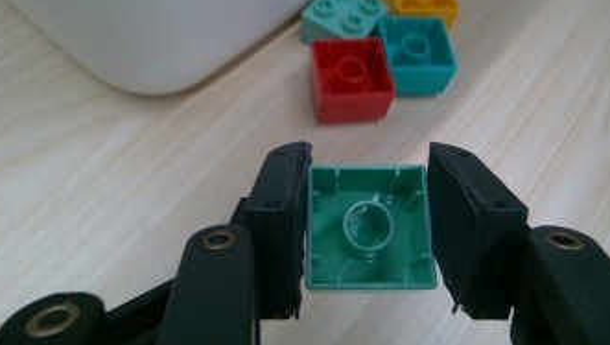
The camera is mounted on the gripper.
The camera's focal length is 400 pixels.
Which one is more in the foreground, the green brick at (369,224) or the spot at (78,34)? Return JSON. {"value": "green brick at (369,224)"}
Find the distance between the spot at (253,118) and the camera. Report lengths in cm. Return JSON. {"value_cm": 18}
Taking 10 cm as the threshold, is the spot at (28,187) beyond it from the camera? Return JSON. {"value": true}
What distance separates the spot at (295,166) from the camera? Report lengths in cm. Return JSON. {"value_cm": 9}
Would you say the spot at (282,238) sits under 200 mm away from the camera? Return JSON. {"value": true}
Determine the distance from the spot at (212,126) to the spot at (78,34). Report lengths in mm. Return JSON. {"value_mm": 59}
